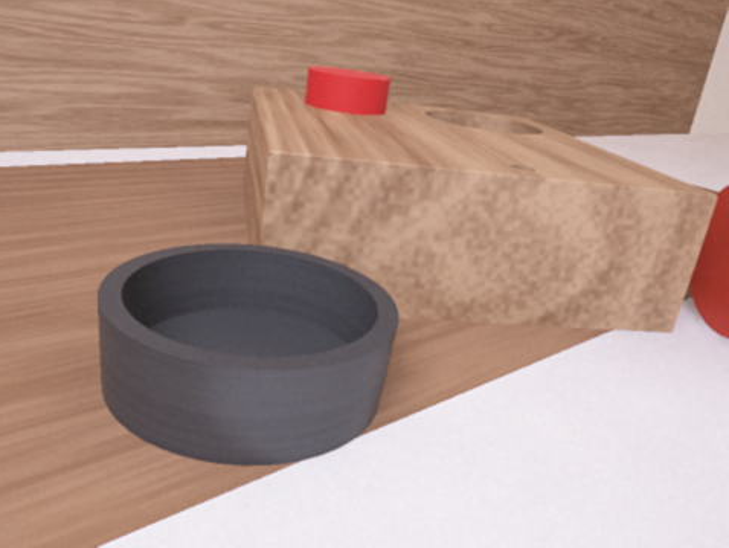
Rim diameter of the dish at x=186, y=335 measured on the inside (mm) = 59 millimetres
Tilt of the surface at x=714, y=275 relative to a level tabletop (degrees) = 90 deg
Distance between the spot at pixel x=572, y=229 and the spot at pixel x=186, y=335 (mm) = 121 millimetres
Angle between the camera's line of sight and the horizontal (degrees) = 21 deg
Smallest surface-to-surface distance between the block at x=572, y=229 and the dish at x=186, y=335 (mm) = 5 millimetres
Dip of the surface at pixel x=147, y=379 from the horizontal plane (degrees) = 87 deg
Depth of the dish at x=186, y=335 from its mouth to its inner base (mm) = 18 millimetres
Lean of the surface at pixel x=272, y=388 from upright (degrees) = 3 deg
